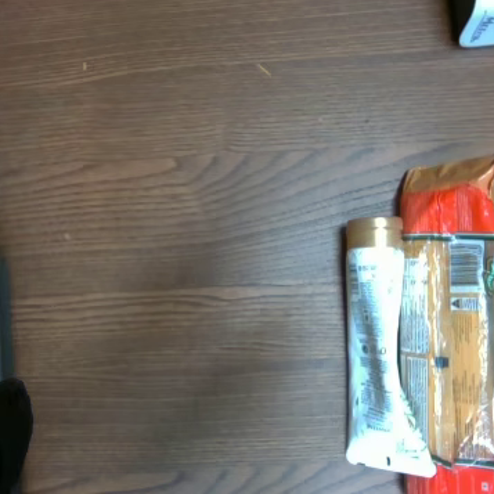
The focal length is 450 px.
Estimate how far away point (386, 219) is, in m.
0.381
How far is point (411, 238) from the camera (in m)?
0.378
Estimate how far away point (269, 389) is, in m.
0.405
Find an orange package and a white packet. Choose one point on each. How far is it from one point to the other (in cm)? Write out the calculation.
Orange package: at (451, 201), depth ≈ 36.9 cm
White packet: at (388, 446), depth ≈ 36.0 cm
Gap across the image ≈ 20.6 cm
Depth gap = 36.9 - 36.0 = 0.9 cm
Total distance = sqrt(gap across the image^2 + depth gap^2) = sqrt(20.6^2 + 0.9^2) = 20.6 cm
